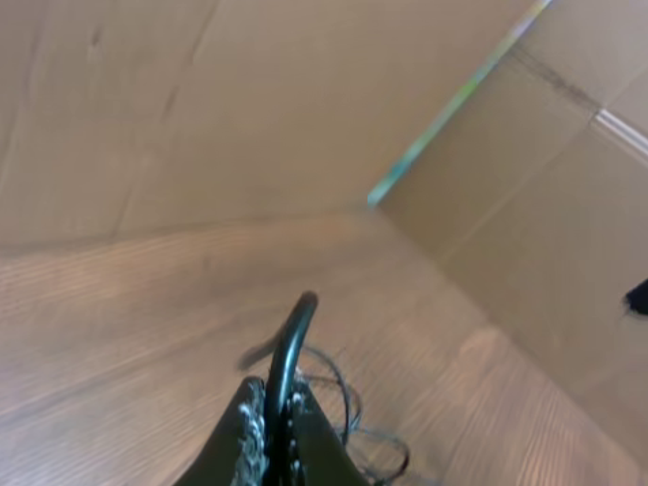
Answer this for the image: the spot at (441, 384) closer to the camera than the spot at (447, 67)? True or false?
true

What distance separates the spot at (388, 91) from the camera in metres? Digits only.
0.754

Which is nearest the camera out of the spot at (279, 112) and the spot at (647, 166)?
spot at (279, 112)

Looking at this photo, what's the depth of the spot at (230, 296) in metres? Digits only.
0.567

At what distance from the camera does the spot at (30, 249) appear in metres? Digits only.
0.431

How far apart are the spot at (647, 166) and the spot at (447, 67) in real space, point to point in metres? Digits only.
0.410

